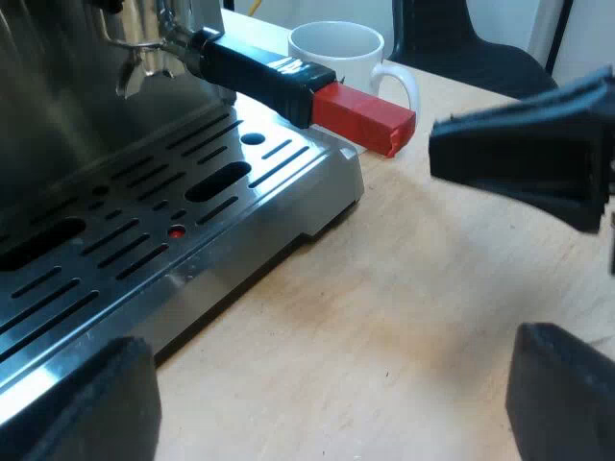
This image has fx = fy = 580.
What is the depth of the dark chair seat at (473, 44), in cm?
101.6
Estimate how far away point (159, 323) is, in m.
0.318
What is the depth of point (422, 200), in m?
0.482
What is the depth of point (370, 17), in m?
1.435
